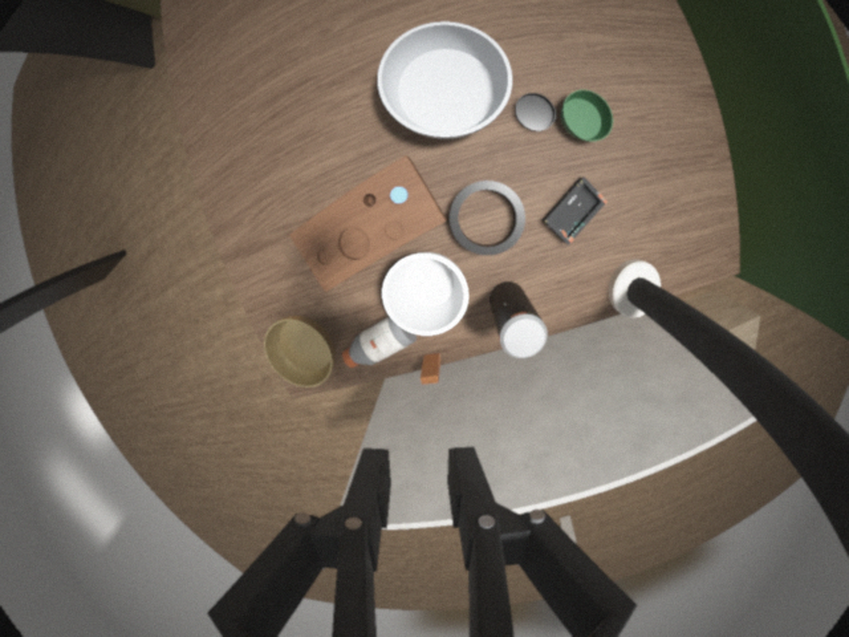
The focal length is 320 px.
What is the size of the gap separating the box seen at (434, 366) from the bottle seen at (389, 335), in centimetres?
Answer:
4 cm
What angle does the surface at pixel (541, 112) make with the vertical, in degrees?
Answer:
90 degrees
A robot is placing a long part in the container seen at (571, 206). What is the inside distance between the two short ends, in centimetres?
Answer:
7 cm
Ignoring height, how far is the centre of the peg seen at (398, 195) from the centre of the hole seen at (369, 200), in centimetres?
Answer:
4 cm
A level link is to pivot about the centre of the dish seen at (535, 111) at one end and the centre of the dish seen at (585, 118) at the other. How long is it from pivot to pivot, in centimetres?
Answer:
7 cm
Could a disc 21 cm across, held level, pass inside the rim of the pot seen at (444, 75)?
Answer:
nope
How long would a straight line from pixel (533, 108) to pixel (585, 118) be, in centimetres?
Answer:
8 cm
